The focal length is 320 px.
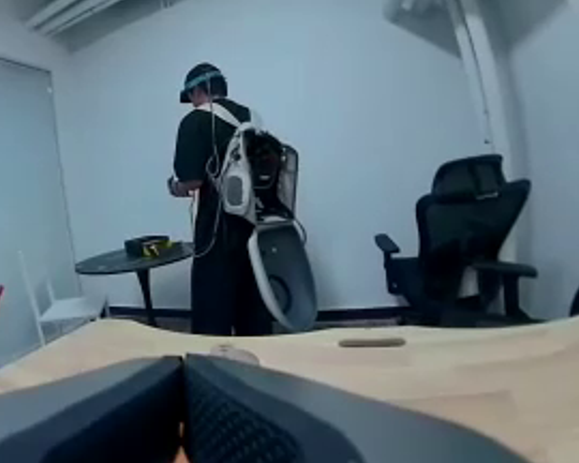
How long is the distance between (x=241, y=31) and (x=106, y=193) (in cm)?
163.1

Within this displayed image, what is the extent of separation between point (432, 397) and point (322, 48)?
2.10 metres

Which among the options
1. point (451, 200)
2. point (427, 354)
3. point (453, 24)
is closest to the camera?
point (427, 354)

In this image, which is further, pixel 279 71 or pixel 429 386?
pixel 279 71

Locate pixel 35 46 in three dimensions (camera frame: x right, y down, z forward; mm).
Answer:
(-1976, -1530, 1814)

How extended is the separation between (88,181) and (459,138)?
2680mm

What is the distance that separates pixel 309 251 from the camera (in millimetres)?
2198

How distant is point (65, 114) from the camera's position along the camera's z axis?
215.1 cm

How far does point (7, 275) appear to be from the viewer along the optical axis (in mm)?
1659

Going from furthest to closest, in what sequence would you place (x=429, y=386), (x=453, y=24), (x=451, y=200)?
(x=453, y=24) → (x=451, y=200) → (x=429, y=386)

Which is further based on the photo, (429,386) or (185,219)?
(185,219)

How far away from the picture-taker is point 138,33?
6.889 feet

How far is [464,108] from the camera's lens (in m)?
1.94

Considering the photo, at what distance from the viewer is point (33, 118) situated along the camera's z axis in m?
1.87

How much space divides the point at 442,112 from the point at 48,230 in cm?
289.3

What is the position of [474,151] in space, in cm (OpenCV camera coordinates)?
(115.5, -45.7, 196.3)

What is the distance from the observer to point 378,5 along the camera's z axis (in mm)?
1902

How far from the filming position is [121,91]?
215.4 cm

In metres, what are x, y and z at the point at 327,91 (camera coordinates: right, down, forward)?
(0.273, -0.887, 2.031)

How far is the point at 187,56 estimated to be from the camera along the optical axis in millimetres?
2089

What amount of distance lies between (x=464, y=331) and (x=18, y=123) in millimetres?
2735

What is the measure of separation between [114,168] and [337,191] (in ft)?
5.47
